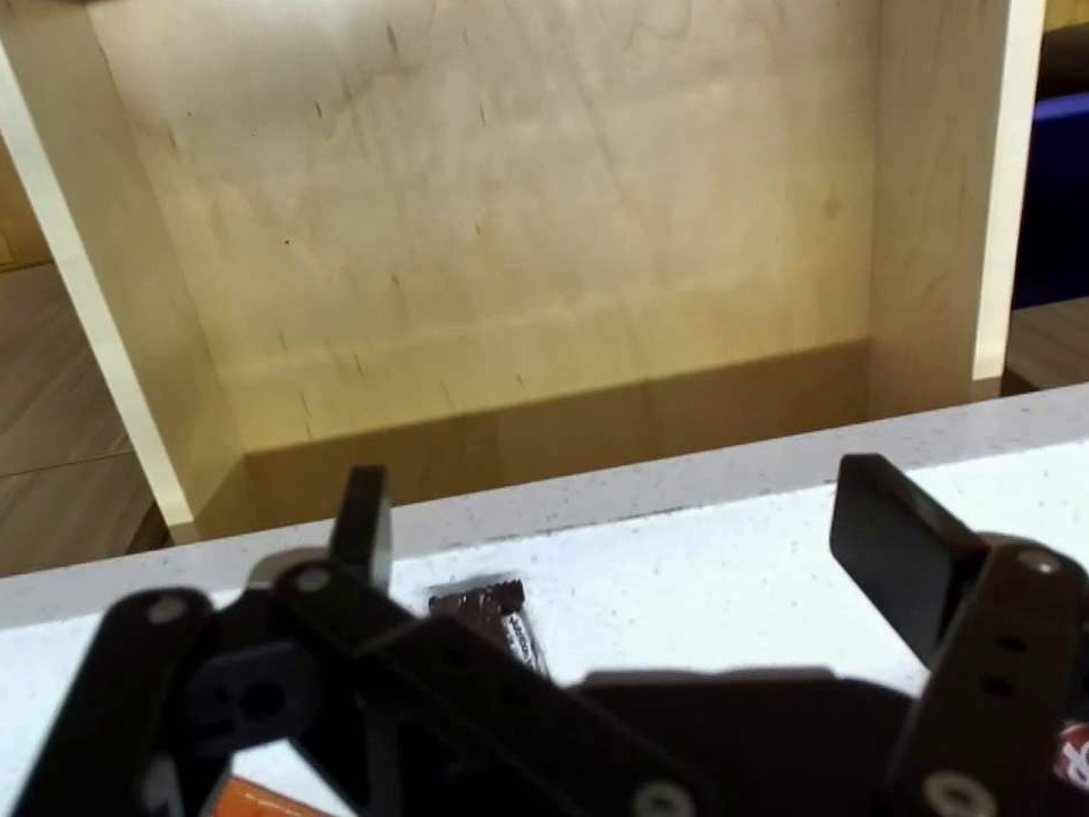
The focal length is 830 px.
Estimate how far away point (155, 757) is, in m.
0.08
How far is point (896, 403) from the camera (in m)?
0.42
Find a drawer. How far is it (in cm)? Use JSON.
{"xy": [487, 245], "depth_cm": 41.0}
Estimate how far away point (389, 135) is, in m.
0.39
